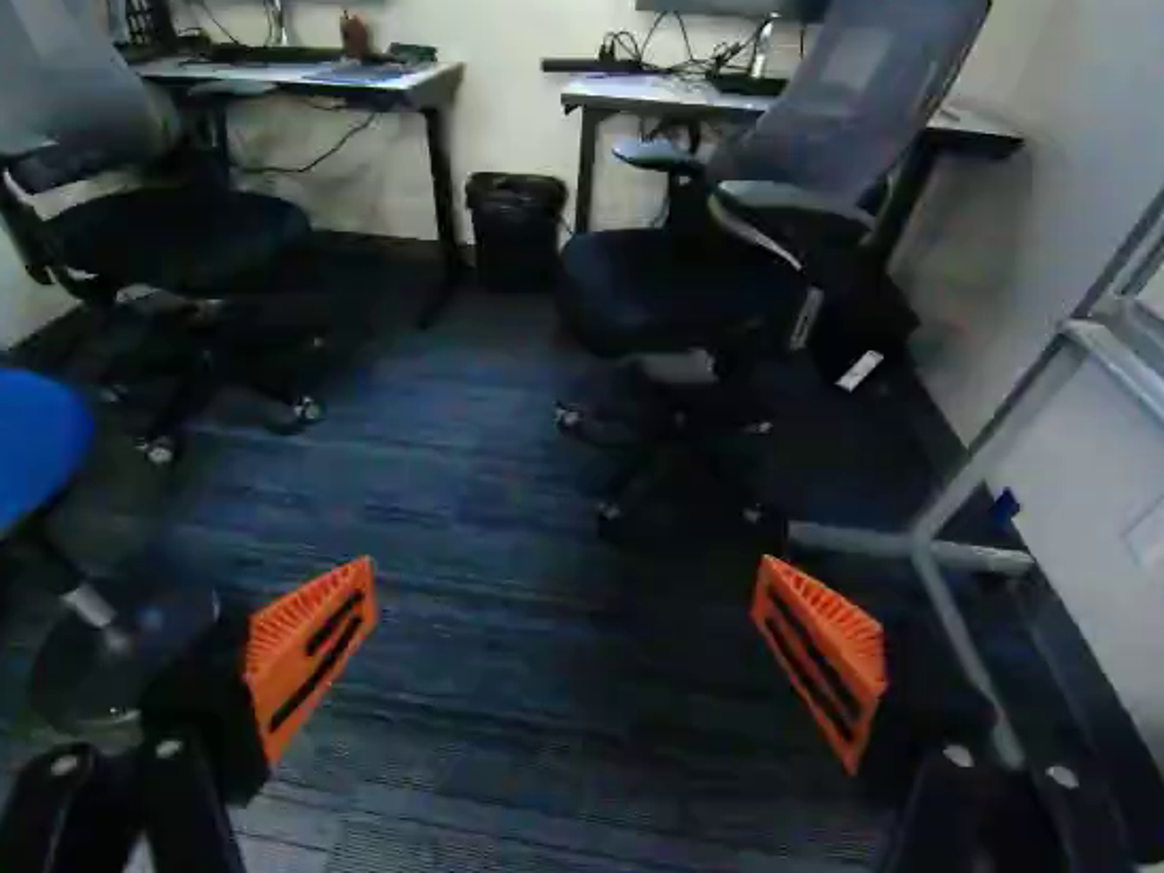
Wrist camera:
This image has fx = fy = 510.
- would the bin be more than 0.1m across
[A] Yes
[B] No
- [A] Yes
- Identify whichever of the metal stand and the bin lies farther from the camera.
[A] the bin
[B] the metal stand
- [A] the bin
